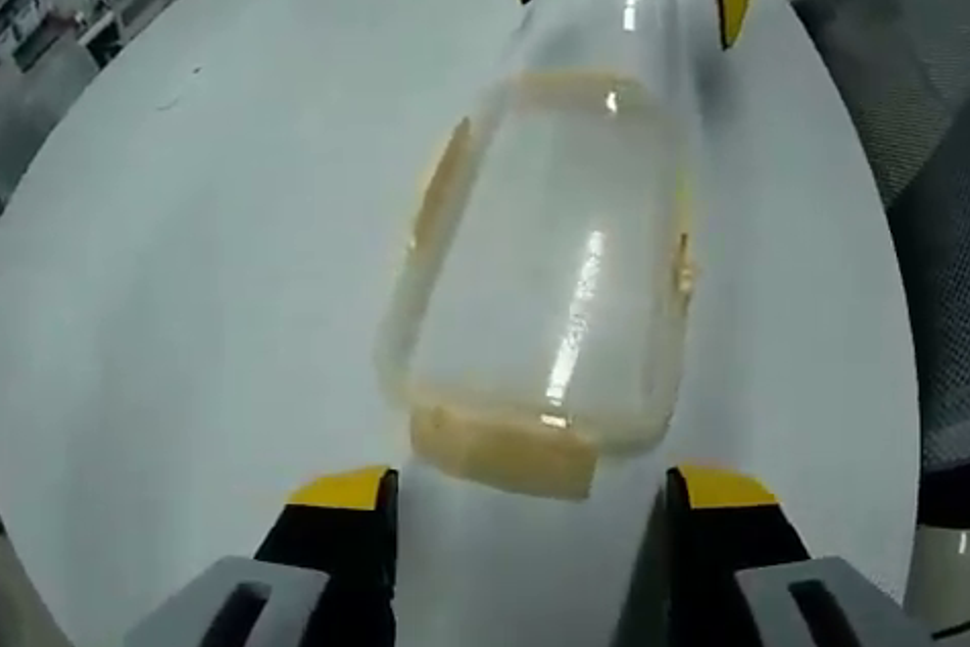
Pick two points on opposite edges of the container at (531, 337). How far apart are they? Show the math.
Actual span: about 12.4 cm
Edges: (427, 181), (688, 219)
Span in pixels = sqrt((688 - 427)^2 + (219 - 181)^2) = 264 px
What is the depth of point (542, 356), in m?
0.157
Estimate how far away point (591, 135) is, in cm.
21.5
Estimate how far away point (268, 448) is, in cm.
13.8
